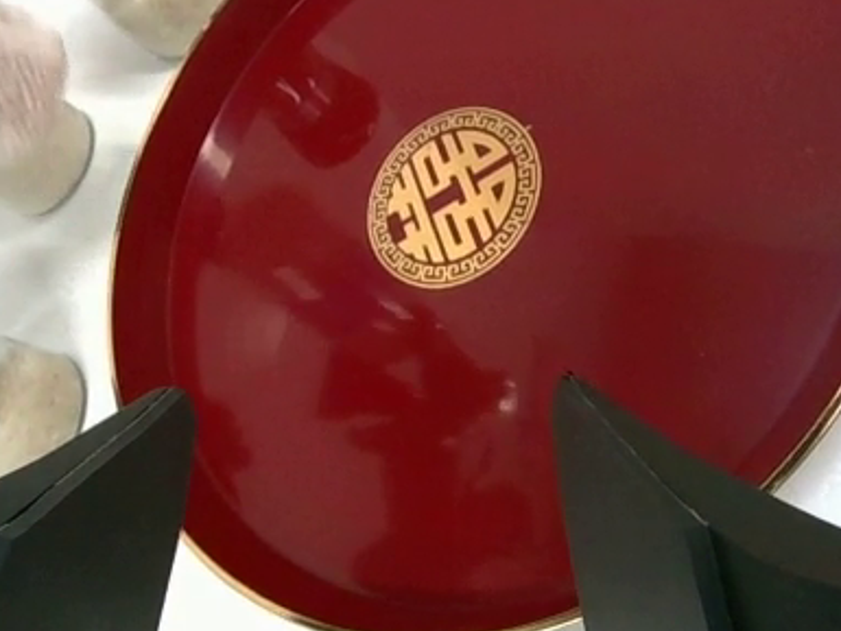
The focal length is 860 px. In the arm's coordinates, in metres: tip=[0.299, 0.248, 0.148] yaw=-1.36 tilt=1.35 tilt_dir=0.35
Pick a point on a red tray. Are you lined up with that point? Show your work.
Red tray: at (573, 99)
Spot straight below the gripper: (616, 513)
Gap right in the picture ≈ 0.005 m (as if seen from straight overhead; perspective puts the point's pixel left of the landing spot)
Gap up in the picture ≈ 0.139 m
Picture right, in the arm's axes = (cos(yaw), sin(yaw)) = (cos(-1.36), sin(-1.36)) = (0.209, -0.978)
Picture up, in the arm's axes = (-sin(yaw), cos(yaw)) = (0.978, 0.209)
Move = gap right × picture right + gap up × picture up = 0.005 × (0.209, -0.978) + 0.139 × (0.978, 0.209) = (0.137, 0.024) m
New position = tip + move = (0.299, 0.248) + (0.137, 0.024) = (0.436, 0.272) m
Distance to move = √(0.137² + 0.024²) = 0.139 m
Lined up (within 0.02 m)? 0.139 ≥ 0.02, so no
